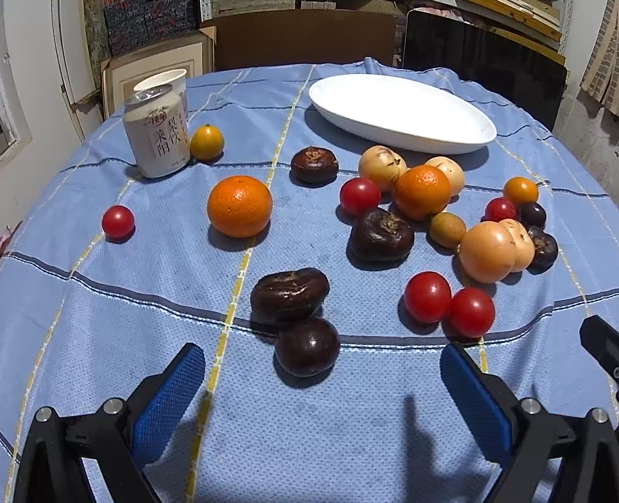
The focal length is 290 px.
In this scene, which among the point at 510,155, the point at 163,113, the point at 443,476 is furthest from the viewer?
the point at 510,155

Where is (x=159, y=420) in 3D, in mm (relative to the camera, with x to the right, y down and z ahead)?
(-47, 50, 68)

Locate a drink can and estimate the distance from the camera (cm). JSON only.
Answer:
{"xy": [156, 134], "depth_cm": 23.2}

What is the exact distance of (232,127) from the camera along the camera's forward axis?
33.8cm

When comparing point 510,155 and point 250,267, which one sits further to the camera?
point 510,155

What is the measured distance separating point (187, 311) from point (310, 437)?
106 mm

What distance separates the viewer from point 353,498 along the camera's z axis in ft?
0.320

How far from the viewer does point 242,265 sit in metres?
0.195

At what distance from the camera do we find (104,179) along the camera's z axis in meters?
0.274

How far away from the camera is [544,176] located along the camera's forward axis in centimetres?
25.8

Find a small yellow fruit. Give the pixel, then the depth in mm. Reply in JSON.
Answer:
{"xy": [206, 142], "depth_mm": 270}

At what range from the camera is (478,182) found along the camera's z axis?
0.266 metres

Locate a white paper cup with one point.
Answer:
(163,81)

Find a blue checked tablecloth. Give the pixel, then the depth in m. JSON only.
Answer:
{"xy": [326, 449], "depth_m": 0.116}

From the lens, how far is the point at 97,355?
14.4 centimetres

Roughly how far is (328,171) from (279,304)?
0.470ft

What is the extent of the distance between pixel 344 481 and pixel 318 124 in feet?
1.180

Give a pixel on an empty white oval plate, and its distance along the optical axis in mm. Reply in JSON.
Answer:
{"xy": [401, 113], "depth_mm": 364}

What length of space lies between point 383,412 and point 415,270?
0.328 ft

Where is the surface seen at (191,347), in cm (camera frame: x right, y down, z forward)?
(-4.6, 3.7, 10.1)

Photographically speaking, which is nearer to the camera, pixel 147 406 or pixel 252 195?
pixel 147 406

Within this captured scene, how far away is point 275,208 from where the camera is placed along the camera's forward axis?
0.232m
